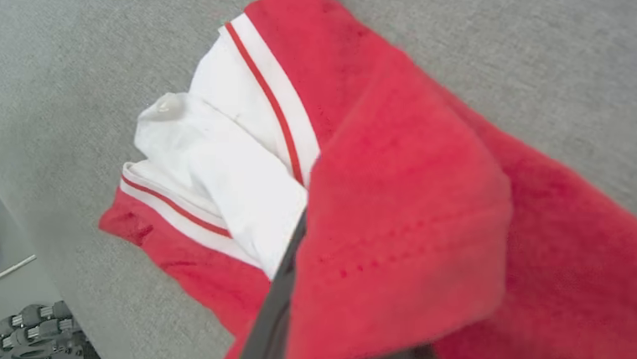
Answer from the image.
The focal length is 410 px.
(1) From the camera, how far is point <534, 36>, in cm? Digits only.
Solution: 18.9
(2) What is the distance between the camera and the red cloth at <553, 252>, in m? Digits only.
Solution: 0.140
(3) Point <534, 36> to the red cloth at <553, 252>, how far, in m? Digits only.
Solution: 0.107
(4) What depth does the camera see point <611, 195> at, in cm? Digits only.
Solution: 15.6
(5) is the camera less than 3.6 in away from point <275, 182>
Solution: nope
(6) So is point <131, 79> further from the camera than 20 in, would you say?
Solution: nope
